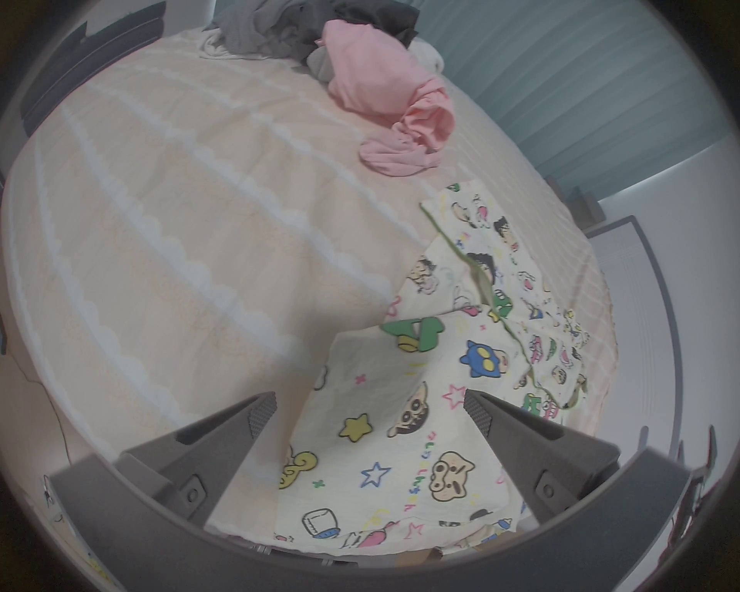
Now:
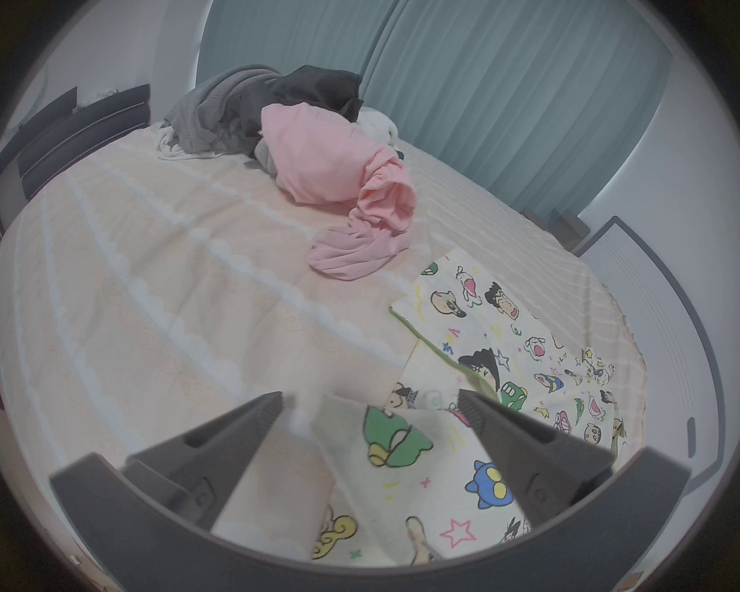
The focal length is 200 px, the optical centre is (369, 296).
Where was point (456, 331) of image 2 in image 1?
[467, 235]
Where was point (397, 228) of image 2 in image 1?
[432, 147]
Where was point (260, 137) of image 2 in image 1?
[317, 46]
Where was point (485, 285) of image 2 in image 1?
[495, 216]
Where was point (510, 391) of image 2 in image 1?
[500, 295]
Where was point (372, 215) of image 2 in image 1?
[414, 130]
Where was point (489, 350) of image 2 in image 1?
[490, 257]
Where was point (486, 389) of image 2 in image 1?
[484, 283]
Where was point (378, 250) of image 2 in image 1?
[416, 158]
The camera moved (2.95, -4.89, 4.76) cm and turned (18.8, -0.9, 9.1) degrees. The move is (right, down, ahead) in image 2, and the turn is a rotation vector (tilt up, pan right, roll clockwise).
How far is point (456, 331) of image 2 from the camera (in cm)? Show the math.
In image 1: (467, 235)
Lens distortion: too large to triangulate
Depth by eye ≈ 17.7 cm
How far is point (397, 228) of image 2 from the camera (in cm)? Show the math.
In image 1: (432, 147)
Lens distortion: too large to triangulate
Depth by eye ≈ 22.8 cm
